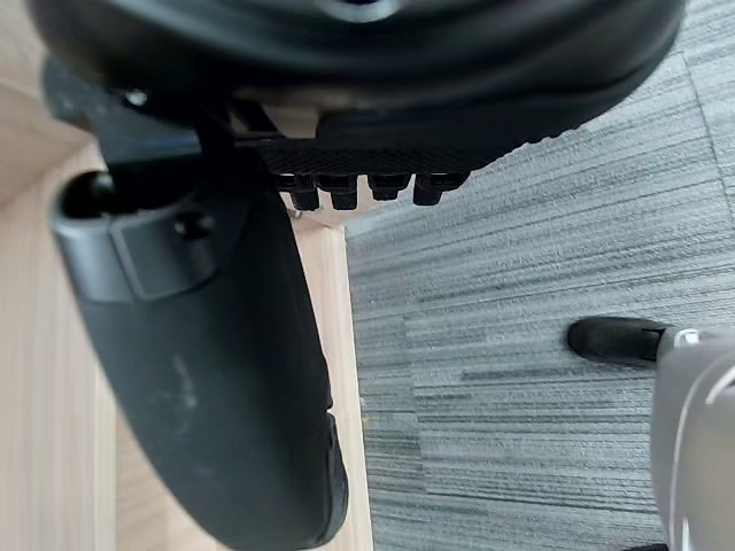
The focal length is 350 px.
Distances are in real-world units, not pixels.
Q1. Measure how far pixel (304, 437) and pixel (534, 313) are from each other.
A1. As the crow flies, pixel (304, 437) to pixel (534, 313) is 55.2 cm.

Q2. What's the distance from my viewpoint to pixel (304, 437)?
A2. The camera is separated from pixel (304, 437) by 7.5 cm.

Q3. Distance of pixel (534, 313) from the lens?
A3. By my estimate, pixel (534, 313) is 55.5 cm from the camera.

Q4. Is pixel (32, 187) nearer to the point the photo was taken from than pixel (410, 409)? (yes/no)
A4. yes

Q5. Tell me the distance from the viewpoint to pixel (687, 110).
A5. Relative to the camera, pixel (687, 110) sits at a depth of 48.8 cm.

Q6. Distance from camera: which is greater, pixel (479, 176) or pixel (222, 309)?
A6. For pixel (479, 176) versus pixel (222, 309), the deeper object is pixel (479, 176).

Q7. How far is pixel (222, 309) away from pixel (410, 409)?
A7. In the real scene, pixel (222, 309) and pixel (410, 409) are separated by 64.0 cm, point to point.

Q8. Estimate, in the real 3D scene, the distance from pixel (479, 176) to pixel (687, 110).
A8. Pixel (479, 176) and pixel (687, 110) sit about 29.5 cm from each other.

